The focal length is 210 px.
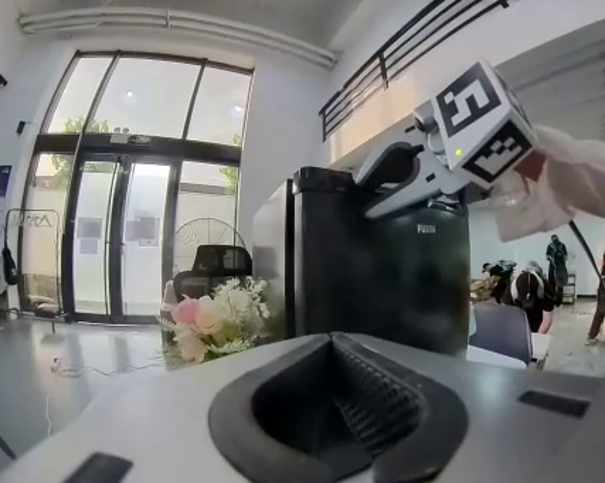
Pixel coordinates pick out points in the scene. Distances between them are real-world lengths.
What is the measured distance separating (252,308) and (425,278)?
32.3 centimetres

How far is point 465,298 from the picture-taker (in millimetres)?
378

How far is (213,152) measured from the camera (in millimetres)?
3168

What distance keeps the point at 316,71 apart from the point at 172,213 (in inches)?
149.85

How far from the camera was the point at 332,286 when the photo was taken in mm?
268

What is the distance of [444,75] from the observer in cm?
126.1

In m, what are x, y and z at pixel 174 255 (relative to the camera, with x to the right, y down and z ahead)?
(-1.852, 0.215, 2.930)

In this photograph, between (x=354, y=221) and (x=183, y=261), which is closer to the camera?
(x=354, y=221)

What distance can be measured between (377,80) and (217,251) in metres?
2.77

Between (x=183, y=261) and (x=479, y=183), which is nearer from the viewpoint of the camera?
(x=479, y=183)

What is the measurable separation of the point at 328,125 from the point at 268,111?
1.06 m

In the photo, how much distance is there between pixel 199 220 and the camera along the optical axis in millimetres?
3081

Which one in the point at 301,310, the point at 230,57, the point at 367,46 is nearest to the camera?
the point at 301,310

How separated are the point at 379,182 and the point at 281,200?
0.478ft

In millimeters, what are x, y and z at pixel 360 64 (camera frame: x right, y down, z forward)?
(845, -2809, 2677)

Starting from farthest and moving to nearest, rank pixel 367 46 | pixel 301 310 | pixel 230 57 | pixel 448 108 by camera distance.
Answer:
pixel 230 57, pixel 367 46, pixel 301 310, pixel 448 108

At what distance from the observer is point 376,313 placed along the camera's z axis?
0.947 ft

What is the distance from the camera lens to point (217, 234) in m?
3.17

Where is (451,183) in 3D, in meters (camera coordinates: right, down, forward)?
(0.132, -0.052, 0.159)

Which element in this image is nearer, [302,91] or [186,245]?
[186,245]

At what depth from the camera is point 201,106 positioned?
316.8 centimetres

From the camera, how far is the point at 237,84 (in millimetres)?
3398

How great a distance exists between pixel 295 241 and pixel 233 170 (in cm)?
346.9
